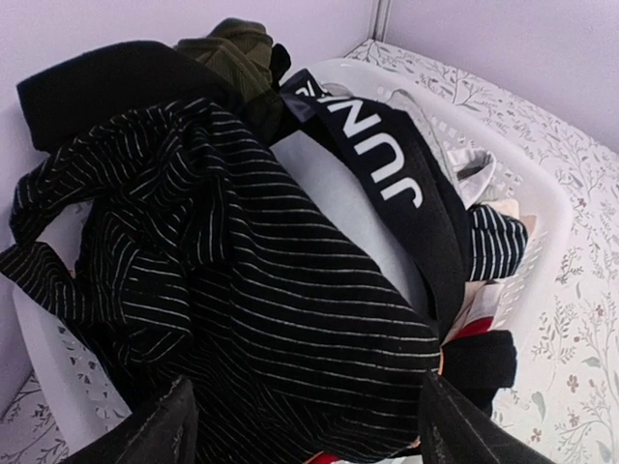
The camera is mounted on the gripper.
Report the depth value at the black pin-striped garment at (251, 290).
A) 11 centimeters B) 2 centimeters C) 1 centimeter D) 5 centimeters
A) 11 centimeters
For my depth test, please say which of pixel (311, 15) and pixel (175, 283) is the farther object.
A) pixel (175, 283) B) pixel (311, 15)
B) pixel (311, 15)
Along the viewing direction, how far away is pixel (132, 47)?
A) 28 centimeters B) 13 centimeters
B) 13 centimeters
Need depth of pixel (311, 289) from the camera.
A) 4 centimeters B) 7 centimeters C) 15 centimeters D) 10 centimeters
D) 10 centimeters
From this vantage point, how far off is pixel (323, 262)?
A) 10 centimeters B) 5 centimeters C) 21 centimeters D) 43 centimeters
A) 10 centimeters
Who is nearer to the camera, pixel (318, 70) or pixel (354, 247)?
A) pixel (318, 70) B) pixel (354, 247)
B) pixel (354, 247)
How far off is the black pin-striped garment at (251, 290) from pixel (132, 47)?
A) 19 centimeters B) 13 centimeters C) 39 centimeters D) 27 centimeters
B) 13 centimeters
